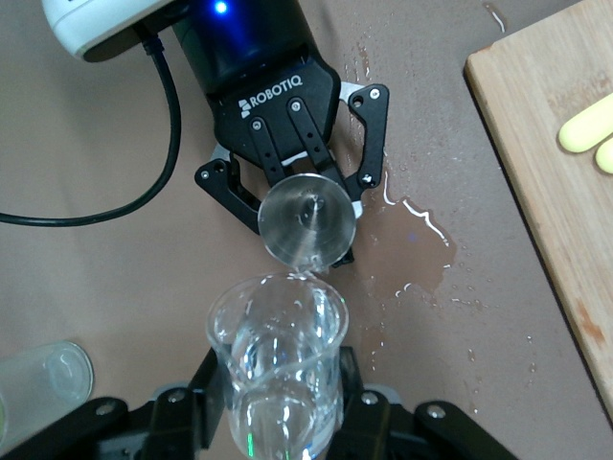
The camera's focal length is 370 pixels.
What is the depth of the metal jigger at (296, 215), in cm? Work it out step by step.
Real size ≈ 4.6 cm
Opposite edges: (263, 199), (350, 243)
Size in pixels = √((350 − 263)² + (243 − 199)²) = 97 px
Distance from the camera = focal length × real size ÷ size in pixels = 370 × 4.6 ÷ 97 = 17.5 cm
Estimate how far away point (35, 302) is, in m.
0.386
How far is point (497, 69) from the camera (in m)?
0.252
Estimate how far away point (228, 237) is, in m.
0.327
